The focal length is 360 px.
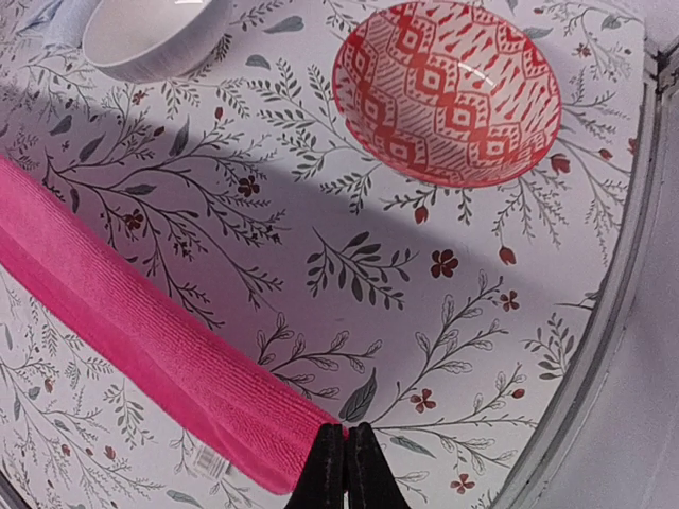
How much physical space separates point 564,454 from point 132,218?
1.097 ft

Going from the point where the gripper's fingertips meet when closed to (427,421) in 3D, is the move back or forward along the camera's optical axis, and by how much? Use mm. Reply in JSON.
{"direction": "forward", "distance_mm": 94}

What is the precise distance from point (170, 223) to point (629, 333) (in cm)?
33.1

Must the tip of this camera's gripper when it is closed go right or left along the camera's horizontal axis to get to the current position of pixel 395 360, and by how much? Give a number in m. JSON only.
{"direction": "right", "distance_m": 0.029}

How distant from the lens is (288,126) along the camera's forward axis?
22.3 centimetres

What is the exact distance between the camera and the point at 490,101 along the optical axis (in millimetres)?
193

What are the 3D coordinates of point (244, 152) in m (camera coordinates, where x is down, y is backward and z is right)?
(-0.065, -0.224, -0.063)

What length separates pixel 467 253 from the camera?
199 mm

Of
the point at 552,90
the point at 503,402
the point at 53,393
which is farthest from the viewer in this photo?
the point at 53,393

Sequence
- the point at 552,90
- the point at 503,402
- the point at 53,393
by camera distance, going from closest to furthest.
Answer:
1. the point at 552,90
2. the point at 503,402
3. the point at 53,393

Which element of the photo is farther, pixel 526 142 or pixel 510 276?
pixel 510 276

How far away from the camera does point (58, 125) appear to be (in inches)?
10.00

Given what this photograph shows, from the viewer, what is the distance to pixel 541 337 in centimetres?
18.7

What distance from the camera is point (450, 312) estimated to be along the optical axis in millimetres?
195

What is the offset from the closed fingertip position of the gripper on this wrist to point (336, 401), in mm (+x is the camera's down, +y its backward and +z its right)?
(33, -102, -4)

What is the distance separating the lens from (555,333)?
18.6 cm

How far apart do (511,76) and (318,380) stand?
20.8 cm

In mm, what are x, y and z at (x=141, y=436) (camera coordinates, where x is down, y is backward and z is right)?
(128, -204, -140)

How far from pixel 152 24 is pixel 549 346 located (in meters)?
0.36

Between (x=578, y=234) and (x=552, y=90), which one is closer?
(x=552, y=90)

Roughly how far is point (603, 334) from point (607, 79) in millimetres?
191

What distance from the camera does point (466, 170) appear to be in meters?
0.19

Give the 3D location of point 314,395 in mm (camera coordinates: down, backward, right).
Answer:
(82, -197, -16)

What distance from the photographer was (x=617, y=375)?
18.9cm

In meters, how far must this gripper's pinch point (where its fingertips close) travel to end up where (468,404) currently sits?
0.12

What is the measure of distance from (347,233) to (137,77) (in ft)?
0.58
